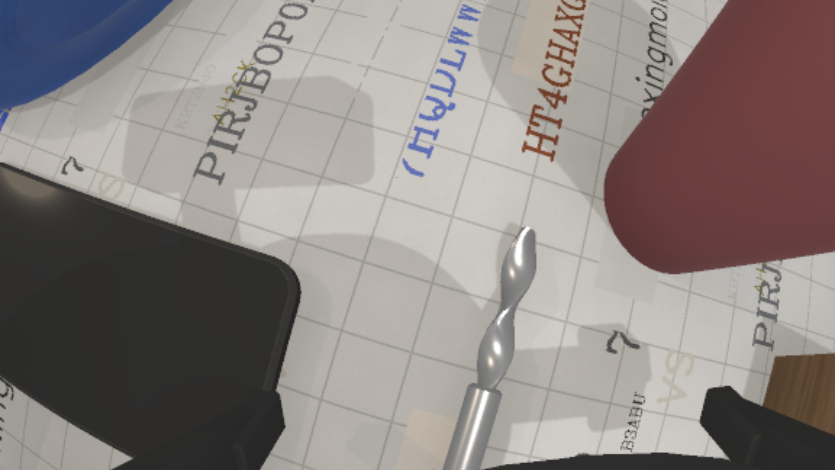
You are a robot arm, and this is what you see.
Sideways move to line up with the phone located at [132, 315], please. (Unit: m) Left 0.101 m
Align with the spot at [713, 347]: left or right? Right
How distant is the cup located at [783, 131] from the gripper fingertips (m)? 0.081 m
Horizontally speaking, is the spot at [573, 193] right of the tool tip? Yes
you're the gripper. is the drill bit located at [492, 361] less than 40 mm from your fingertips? Yes
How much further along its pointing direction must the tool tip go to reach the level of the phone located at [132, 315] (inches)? 0.5 in
